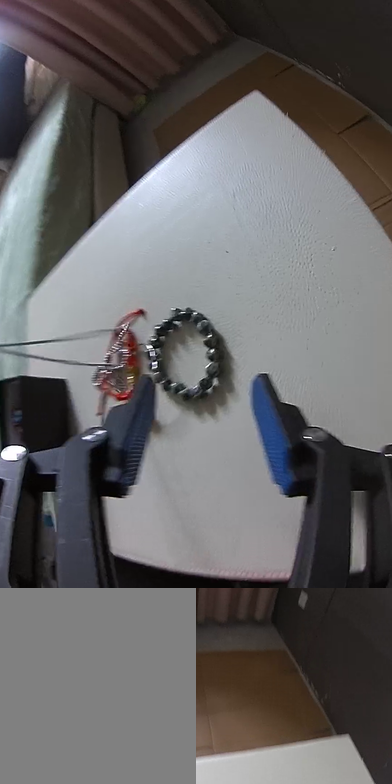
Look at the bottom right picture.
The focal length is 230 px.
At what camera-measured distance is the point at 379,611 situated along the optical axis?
78.8 centimetres

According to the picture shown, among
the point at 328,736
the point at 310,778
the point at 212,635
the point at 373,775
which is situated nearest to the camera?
the point at 310,778

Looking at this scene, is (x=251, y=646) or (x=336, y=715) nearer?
(x=336, y=715)

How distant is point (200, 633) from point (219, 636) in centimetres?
14.3

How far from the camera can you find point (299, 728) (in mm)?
999

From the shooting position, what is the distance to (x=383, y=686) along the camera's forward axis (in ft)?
2.574

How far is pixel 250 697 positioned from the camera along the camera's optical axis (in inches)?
42.41

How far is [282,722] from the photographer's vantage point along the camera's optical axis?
1.005 m

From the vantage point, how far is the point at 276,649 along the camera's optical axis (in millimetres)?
1478

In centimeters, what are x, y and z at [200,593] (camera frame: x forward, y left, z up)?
(133.0, 60.3, 64.9)

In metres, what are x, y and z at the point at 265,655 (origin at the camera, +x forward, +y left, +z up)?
(1.392, 0.174, 0.195)

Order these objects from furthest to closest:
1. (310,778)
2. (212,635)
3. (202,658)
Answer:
(212,635) > (202,658) > (310,778)

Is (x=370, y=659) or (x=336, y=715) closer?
(x=370, y=659)

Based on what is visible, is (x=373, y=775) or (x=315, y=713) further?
(x=315, y=713)

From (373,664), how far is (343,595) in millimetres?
377

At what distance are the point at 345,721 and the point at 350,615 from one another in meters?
0.476

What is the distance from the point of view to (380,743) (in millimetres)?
783

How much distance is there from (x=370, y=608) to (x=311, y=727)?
1.934 feet

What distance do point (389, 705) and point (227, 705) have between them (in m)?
0.692

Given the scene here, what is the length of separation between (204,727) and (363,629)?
0.763 metres

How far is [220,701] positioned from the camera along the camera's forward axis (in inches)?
39.70

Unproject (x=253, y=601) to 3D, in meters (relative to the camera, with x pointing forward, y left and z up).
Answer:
(1.564, 0.287, 0.637)

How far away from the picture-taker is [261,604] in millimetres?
1575
